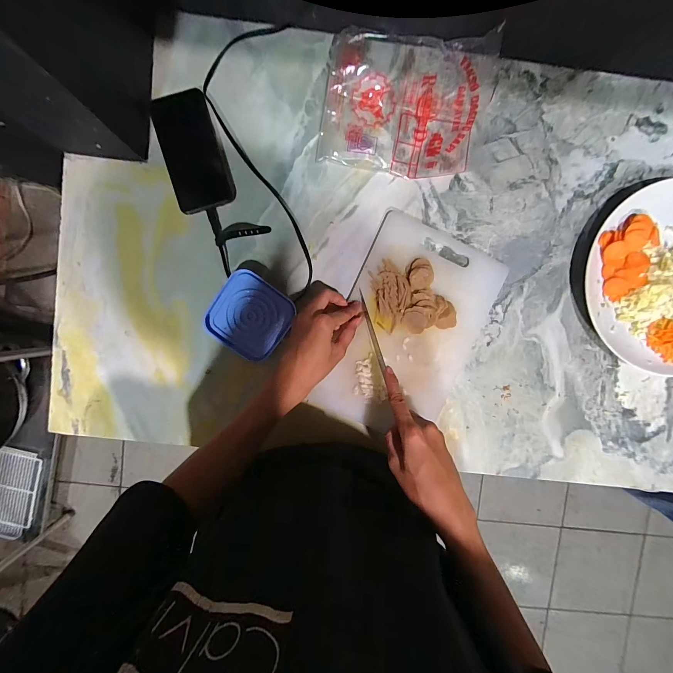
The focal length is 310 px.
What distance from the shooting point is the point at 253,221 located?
1.422ft

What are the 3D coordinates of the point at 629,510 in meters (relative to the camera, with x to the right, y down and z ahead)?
(1.252, 0.744, 1.310)

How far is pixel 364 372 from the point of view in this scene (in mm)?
435

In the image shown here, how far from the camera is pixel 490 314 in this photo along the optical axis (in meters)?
0.450

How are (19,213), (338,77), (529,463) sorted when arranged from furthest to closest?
(19,213)
(529,463)
(338,77)

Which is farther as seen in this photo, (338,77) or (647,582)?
(647,582)

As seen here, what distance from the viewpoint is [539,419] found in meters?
0.461

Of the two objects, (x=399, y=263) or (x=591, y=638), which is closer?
(x=399, y=263)

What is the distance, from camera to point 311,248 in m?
0.438

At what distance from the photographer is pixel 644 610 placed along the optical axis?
1324 millimetres

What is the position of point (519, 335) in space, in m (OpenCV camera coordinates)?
(0.272, -0.001, 0.454)

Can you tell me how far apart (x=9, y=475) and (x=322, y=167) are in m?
1.605

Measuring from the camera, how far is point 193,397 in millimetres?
445

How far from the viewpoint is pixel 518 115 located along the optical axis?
0.430m

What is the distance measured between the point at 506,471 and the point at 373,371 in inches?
10.20

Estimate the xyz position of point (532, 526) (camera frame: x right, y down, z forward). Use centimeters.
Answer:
(85.7, 83.1, 134.0)

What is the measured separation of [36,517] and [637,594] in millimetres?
2440

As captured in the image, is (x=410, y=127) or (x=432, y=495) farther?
(x=410, y=127)

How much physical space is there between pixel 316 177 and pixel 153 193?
0.226 metres

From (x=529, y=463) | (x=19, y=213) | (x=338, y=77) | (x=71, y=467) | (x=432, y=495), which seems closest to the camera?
(x=432, y=495)

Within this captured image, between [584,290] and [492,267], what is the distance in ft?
0.421

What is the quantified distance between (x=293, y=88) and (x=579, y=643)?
218.1 centimetres

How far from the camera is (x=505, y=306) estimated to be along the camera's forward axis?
1.477 ft
